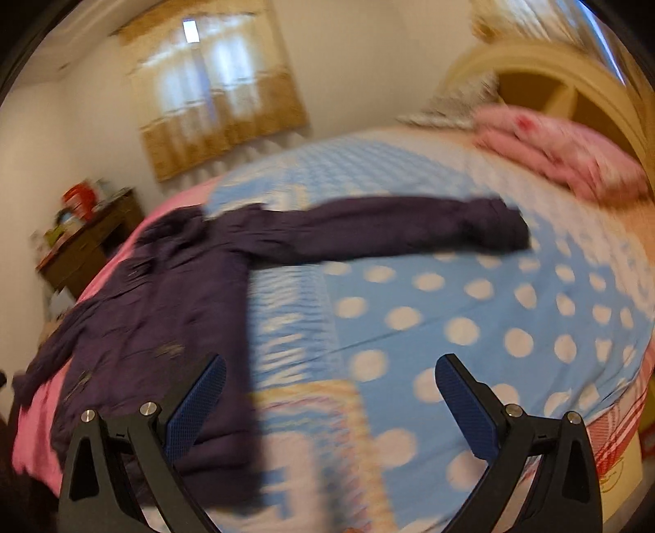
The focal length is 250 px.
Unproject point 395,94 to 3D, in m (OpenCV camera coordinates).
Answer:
(0.585, -1.688, 1.771)

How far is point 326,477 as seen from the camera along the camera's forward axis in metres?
0.137

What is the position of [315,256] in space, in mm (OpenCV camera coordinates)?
(-20, -34, 335)

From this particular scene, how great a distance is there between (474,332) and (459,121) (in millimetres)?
1172

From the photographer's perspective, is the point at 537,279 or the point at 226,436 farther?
the point at 537,279

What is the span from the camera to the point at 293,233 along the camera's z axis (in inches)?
14.15

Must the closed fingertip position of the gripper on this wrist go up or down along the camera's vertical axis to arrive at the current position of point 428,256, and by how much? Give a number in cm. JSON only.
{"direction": "up", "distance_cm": 6.7}

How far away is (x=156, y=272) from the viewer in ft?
1.377

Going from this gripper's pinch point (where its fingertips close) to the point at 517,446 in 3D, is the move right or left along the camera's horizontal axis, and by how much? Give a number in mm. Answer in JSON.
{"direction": "right", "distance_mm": 51}

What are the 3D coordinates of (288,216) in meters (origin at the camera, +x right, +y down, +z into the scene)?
(-0.069, -0.107, 0.404)

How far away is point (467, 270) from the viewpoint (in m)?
0.255

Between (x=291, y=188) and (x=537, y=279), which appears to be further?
(x=291, y=188)

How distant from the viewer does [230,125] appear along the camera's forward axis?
1696mm

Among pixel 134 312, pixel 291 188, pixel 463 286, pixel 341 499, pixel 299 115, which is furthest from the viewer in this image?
pixel 299 115

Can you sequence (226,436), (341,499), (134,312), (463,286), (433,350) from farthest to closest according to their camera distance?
1. (134,312)
2. (463,286)
3. (433,350)
4. (226,436)
5. (341,499)

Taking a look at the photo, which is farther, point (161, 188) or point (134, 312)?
point (161, 188)

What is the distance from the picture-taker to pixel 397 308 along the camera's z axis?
0.783 ft

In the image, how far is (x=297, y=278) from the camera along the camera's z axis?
318 millimetres

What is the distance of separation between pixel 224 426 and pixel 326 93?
2316mm

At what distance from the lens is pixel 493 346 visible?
17.7 cm

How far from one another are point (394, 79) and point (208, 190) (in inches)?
75.52

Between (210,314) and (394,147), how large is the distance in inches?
32.03

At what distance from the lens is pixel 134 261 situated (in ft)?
1.501

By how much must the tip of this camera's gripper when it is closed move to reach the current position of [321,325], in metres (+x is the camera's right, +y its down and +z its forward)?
(-0.010, 0.006, 0.118)

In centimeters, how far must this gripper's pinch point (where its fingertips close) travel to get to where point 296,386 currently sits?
9.2

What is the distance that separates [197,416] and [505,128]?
854 millimetres

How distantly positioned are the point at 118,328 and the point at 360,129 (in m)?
2.271
